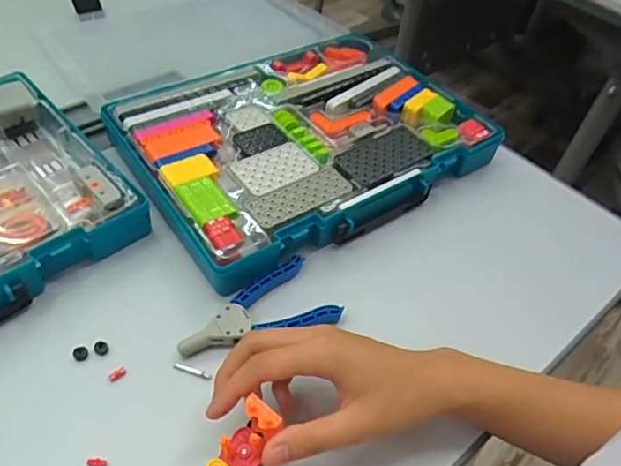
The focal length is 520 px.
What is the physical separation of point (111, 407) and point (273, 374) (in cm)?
13.5

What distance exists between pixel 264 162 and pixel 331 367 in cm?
24.1

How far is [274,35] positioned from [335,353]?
0.621 m

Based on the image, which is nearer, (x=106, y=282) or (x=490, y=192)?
(x=106, y=282)

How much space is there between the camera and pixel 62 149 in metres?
0.529

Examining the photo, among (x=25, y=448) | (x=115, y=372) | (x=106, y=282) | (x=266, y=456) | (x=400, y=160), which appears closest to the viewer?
(x=266, y=456)

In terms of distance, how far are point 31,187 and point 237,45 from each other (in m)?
0.473

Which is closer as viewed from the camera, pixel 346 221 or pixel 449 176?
pixel 346 221

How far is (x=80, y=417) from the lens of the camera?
36.4 cm

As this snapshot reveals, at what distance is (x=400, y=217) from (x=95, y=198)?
11.42 inches

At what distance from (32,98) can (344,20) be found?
183.5cm

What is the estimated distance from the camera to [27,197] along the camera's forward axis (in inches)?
17.94

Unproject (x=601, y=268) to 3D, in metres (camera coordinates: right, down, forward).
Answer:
(0.299, 0.037, 0.546)

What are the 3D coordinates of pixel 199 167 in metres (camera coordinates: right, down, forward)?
(-0.106, -0.063, 0.490)

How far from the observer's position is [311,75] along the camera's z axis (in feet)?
2.057

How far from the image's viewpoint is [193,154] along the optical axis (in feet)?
1.641

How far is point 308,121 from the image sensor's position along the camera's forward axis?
0.559m

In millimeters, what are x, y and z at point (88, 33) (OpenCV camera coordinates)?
(-309, -279, 707)

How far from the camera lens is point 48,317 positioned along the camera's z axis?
1.350ft

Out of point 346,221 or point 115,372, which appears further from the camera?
point 346,221

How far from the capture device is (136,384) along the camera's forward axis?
384mm

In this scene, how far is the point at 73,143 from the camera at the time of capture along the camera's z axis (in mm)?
511

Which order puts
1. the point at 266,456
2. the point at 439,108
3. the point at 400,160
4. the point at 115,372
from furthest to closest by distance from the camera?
the point at 439,108 > the point at 400,160 > the point at 115,372 > the point at 266,456
